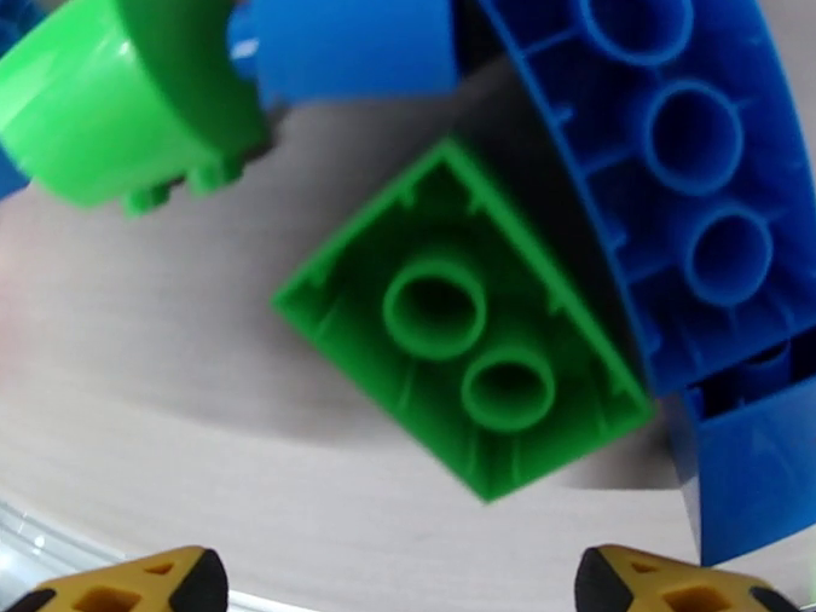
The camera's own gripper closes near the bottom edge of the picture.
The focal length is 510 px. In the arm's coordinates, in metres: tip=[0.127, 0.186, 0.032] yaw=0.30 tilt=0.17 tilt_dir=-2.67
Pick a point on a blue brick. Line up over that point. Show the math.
Blue brick: pixel (764, 432)
Spot straight below the gripper: (438, 491)
Gap right in the image ~ 0.049 m
Gap up in the image ~ 0.047 m
Image right, in the arm's axes = (cos(yaw), sin(yaw)) = (cos(0.30), sin(0.30)) = (0.955, 0.296)
Image up, in the arm's axes = (-sin(yaw), cos(yaw)) = (-0.296, 0.955)
Move = gap right * image right + gap up * image up = 0.049 * (0.955, 0.296) + 0.047 * (-0.296, 0.955) = (0.033, 0.059) m
New position = tip + move = (0.127, 0.186) + (0.033, 0.059) = (0.160, 0.245) m
Distance to move = sqrt(0.033**2 + 0.059**2) = 0.068 m
Already lined up (within 0.02 m)? 0.068 >= 0.02, so no
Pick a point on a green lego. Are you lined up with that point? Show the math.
Green lego: pixel (441, 305)
Spot straight below the gripper: (438, 491)
Gap right in the image ~ 0.000 m
Gap up in the image ~ 0.055 m
Image right, in the arm's axes = (cos(yaw), sin(yaw)) = (cos(0.30), sin(0.30)) = (0.955, 0.296)
Image up, in the arm's axes = (-sin(yaw), cos(yaw)) = (-0.296, 0.955)
Move = gap right * image right + gap up * image up = 0.000 * (0.955, 0.296) + 0.055 * (-0.296, 0.955) = (-0.016, 0.053) m
New position = tip + move = (0.127, 0.186) + (-0.016, 0.053) = (0.111, 0.239) m
Distance to move = sqrt((-0.016)**2 + 0.053**2) = 0.055 m
Lined up (within 0.02 m)? 0.055 >= 0.02, so no
